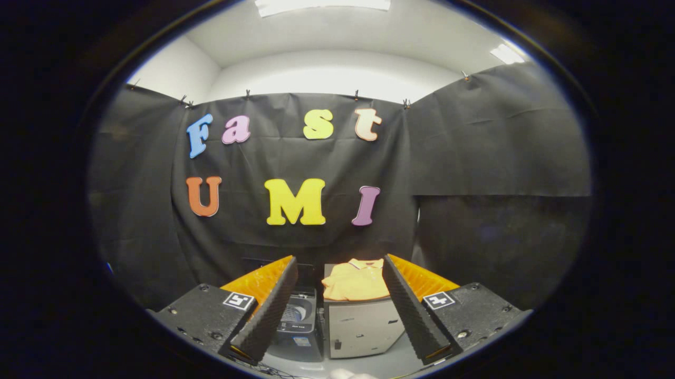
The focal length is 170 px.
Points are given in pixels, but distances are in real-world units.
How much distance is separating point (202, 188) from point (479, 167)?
1621 millimetres

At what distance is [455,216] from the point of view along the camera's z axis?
749mm

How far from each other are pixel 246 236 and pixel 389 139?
122.5 centimetres

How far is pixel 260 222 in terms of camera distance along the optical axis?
3.136 feet

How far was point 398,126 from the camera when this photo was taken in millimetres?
1116

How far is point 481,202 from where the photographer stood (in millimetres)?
595

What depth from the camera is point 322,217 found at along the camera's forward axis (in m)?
1.011

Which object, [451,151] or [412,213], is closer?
[451,151]

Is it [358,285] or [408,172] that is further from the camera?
[408,172]

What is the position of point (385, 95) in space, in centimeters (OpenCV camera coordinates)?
(34.7, -88.1, 111.8)

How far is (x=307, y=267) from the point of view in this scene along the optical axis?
0.688m

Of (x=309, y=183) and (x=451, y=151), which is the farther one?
(x=309, y=183)

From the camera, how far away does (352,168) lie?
3.472 feet

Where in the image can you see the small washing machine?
(298, 323)

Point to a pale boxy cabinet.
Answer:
(361,326)

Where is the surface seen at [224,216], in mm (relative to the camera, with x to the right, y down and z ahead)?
(-772, 187, 911)

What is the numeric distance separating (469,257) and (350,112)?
126.7 centimetres

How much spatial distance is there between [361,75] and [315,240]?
1516mm

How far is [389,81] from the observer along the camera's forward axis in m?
1.127

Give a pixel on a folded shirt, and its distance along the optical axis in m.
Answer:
(356, 280), 0.556 m
